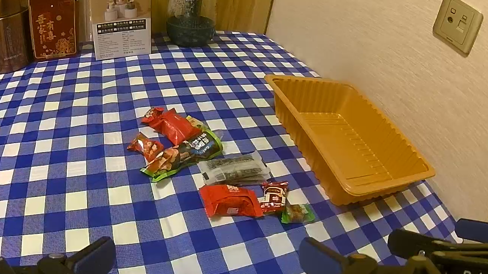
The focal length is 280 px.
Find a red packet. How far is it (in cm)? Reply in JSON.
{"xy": [222, 198], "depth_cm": 31.6}
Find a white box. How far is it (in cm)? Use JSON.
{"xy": [120, 0], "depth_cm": 49.8}
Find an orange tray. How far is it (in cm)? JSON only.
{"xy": [358, 154], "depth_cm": 44.5}
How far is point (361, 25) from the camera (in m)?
0.493
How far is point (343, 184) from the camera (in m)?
0.295
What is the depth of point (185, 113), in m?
0.464
